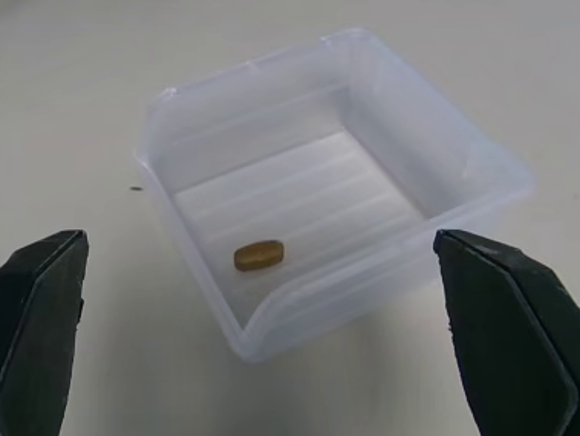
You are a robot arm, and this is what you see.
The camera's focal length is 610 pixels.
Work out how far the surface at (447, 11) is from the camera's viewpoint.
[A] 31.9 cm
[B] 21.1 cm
[A]
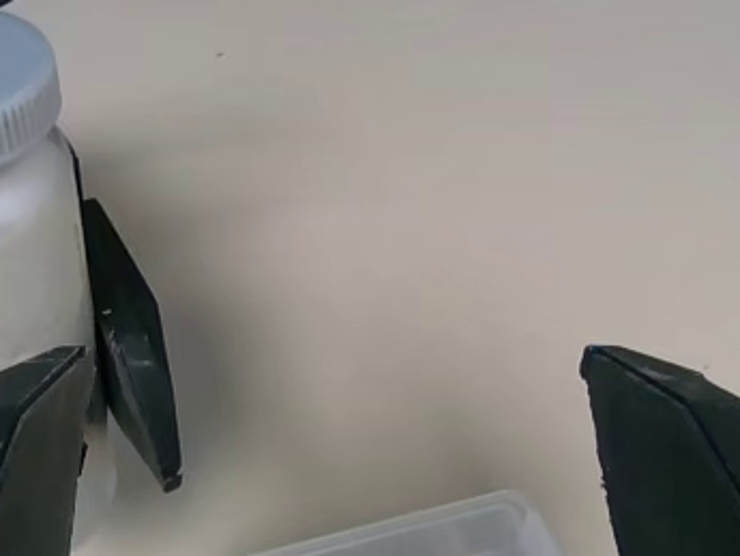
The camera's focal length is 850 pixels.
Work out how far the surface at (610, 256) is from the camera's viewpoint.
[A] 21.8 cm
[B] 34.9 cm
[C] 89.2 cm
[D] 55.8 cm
[B]
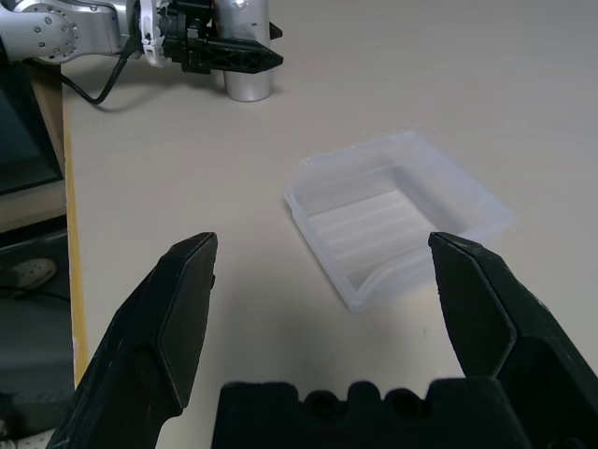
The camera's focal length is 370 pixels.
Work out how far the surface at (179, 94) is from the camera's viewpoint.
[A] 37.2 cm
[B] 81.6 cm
[A]
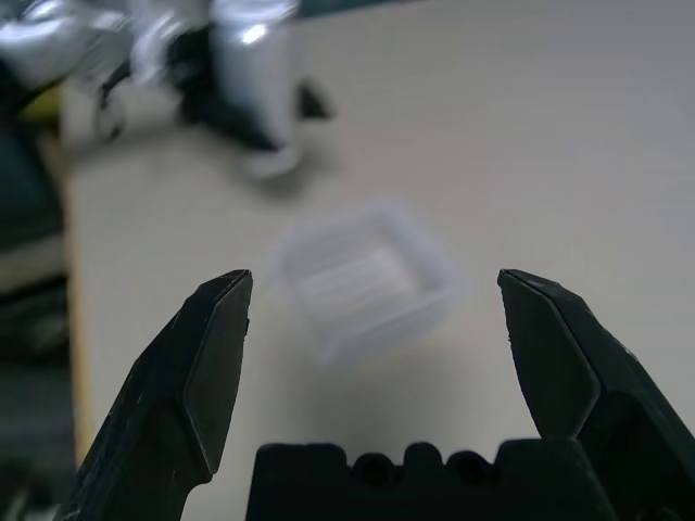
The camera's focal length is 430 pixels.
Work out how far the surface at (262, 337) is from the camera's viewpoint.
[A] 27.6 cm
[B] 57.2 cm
[A]
